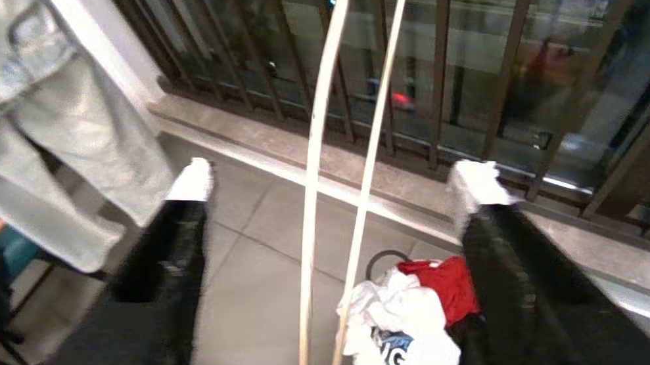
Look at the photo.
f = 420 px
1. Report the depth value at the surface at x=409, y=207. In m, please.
1.275m
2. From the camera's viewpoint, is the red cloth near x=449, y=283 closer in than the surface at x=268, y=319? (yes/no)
Yes
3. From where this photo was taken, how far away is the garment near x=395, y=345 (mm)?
948mm
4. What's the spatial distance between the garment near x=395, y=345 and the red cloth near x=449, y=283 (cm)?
19.1cm
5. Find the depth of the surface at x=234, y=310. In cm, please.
146.8cm
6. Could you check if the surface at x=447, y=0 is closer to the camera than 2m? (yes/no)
Yes
